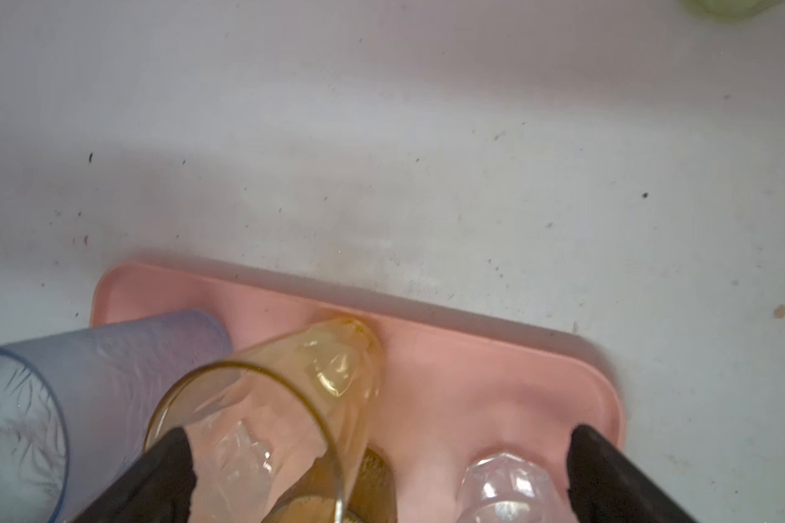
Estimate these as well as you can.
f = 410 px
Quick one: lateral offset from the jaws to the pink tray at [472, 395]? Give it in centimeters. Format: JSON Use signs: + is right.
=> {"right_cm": 6.7}
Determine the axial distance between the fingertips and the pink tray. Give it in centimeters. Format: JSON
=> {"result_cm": 12.9}
